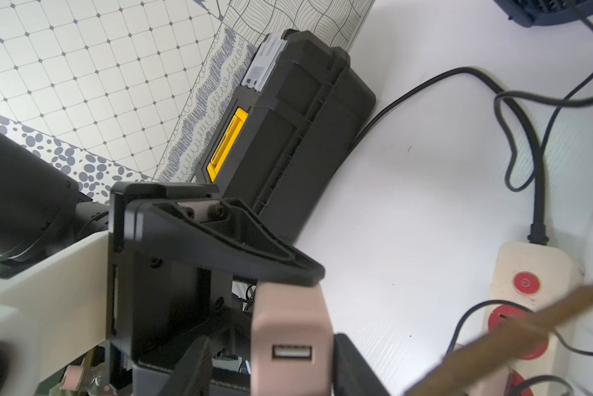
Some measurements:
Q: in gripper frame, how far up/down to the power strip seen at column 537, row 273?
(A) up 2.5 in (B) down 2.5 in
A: (B)
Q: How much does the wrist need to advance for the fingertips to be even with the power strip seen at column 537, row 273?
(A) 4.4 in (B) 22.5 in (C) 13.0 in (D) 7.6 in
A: (A)
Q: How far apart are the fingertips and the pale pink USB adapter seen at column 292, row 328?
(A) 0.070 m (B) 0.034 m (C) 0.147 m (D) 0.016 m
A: (D)
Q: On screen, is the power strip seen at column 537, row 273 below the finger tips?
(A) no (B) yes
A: (A)
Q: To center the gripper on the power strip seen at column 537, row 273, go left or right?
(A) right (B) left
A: (A)
